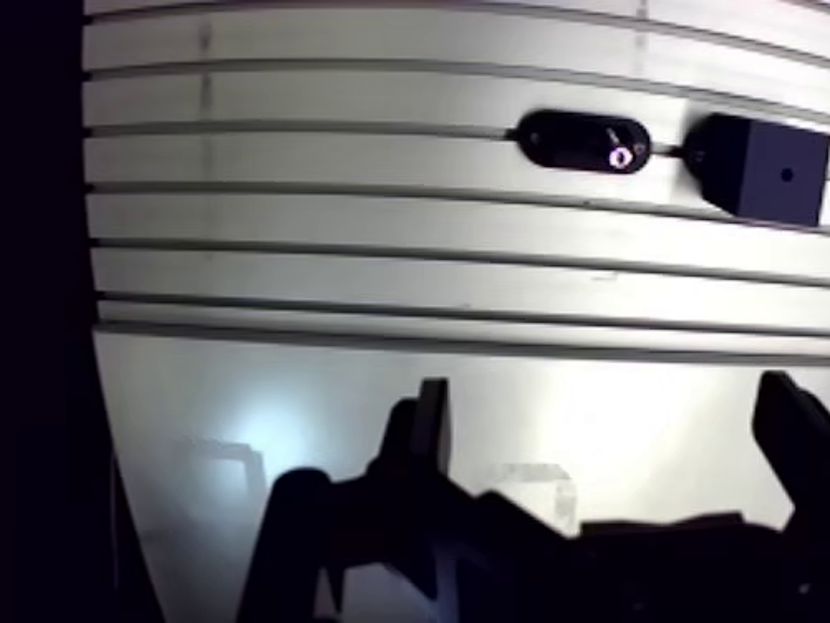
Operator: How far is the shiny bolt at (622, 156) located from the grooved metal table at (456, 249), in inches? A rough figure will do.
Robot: 6 in
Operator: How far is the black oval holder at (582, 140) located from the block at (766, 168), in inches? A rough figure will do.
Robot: 6 in
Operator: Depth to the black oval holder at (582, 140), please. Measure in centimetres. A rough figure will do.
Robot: 47 cm
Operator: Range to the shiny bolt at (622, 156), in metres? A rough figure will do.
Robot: 0.44 m
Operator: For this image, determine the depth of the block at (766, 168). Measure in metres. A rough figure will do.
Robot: 0.43 m
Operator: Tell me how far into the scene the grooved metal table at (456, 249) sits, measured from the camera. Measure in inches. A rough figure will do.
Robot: 20 in
